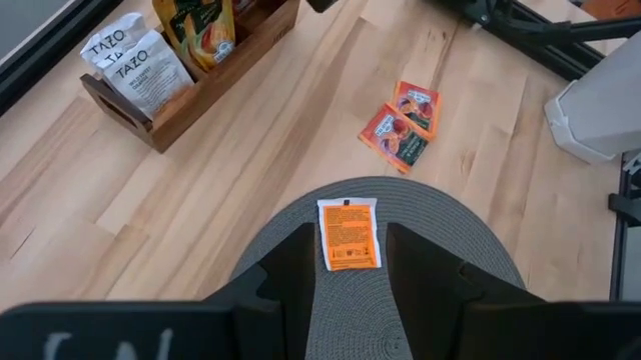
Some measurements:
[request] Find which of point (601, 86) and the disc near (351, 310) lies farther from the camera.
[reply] point (601, 86)
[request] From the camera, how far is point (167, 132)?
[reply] 12.7 inches
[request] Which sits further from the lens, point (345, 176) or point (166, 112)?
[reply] point (345, 176)
